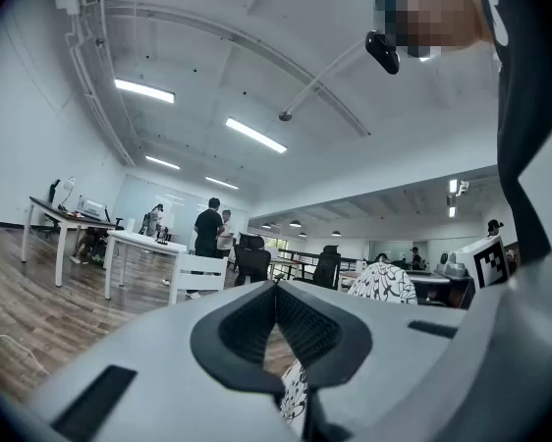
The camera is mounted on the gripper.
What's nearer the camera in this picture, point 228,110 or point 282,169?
point 228,110

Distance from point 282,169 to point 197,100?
3.41 m

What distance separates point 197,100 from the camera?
2.51 m

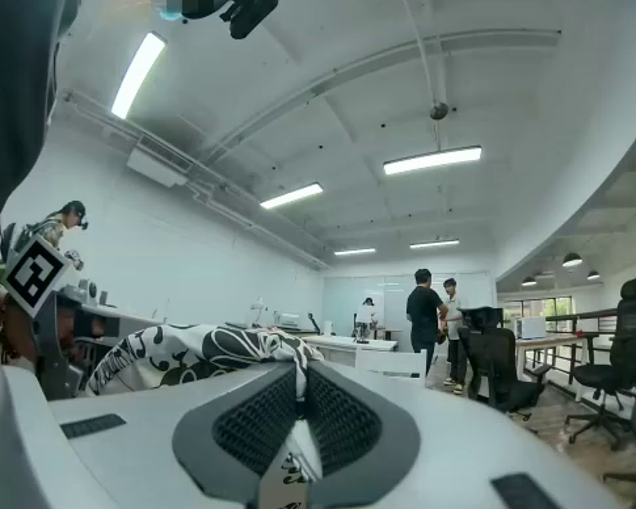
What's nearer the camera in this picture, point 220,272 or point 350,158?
point 350,158

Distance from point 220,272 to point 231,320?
1.11 m

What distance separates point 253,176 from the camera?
3.94 m

